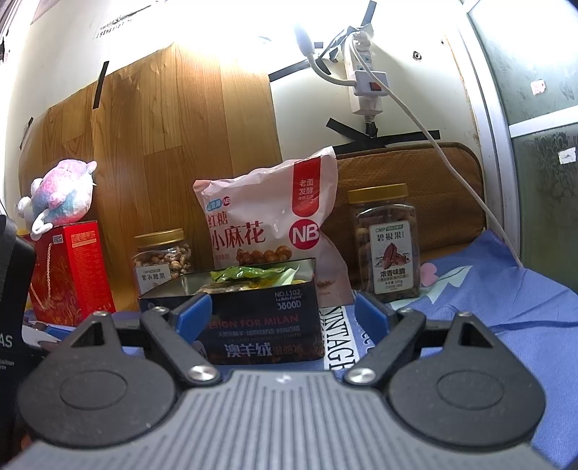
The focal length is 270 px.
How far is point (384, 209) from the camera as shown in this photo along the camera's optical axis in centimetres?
34.5

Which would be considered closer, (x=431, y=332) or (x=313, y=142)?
(x=431, y=332)

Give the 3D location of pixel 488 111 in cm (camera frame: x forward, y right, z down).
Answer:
(36.8, 39.9, -23.5)

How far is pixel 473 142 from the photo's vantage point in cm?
42.5

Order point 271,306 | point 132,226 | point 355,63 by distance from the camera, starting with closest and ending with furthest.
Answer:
point 271,306
point 355,63
point 132,226

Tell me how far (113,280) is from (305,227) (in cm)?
43.3

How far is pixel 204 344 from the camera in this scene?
264 mm

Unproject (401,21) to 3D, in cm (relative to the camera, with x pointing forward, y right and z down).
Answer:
(40.9, 26.0, -45.8)

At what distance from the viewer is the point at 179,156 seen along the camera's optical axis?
46.4 cm

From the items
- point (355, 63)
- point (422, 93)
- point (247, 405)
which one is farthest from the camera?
point (422, 93)

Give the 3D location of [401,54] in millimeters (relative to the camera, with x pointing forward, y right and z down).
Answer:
(420, 242, -362)

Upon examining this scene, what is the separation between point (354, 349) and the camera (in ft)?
0.84

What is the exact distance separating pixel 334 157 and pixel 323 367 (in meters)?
0.29

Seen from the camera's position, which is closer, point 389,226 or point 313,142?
point 389,226

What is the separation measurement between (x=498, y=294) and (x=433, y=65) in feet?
1.51

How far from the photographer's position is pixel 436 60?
414 mm

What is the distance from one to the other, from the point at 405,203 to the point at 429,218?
0.12m

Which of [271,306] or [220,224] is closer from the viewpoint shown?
[271,306]

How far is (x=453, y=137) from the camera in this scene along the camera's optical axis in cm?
42.9

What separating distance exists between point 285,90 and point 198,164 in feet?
0.69

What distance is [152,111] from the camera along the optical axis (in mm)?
454

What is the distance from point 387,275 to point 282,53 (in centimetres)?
43.6

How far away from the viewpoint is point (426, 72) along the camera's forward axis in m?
0.42
